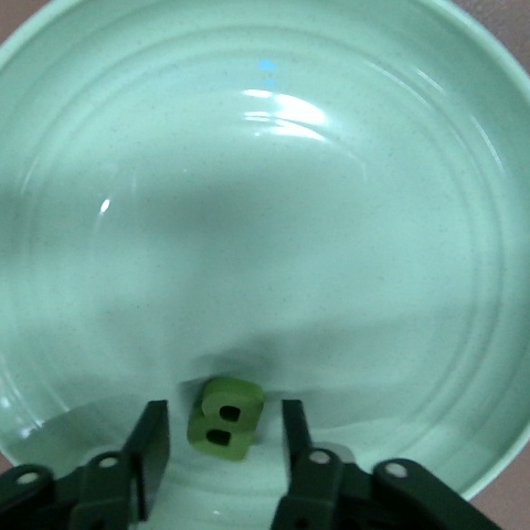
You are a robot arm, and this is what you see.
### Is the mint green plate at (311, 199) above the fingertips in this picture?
Yes

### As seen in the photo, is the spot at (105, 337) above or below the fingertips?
Above

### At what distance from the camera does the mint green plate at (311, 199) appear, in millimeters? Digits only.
140

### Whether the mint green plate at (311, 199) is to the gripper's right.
Yes

